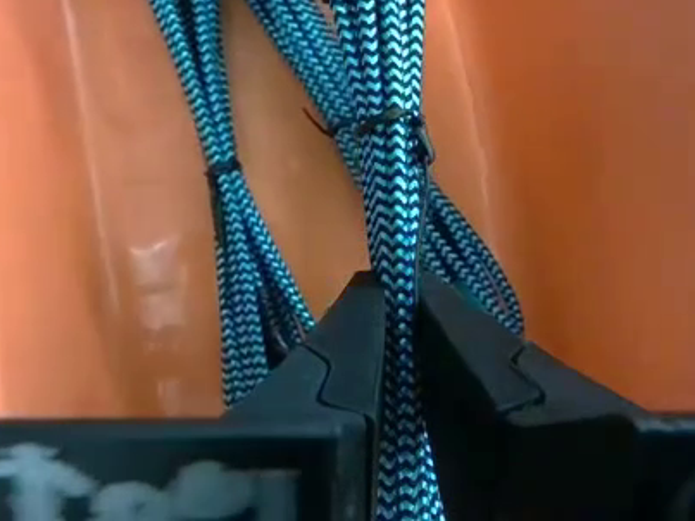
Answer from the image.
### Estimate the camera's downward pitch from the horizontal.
81 deg.

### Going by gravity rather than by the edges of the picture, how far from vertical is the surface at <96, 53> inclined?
83 deg.

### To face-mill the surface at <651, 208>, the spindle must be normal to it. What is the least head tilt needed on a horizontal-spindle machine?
13 deg.

